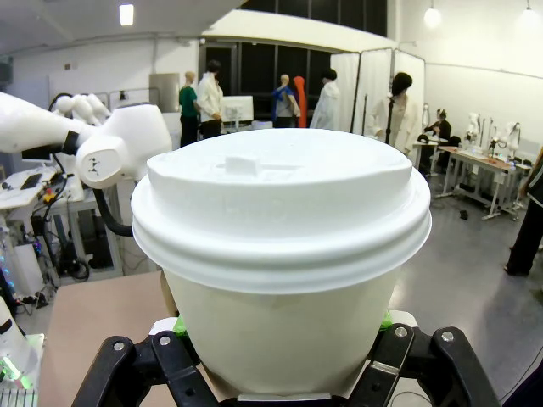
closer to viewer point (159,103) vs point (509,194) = point (509,194)
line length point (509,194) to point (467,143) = 1.15m
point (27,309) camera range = 1.74m
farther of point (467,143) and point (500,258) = point (467,143)
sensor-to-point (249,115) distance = 5.10m
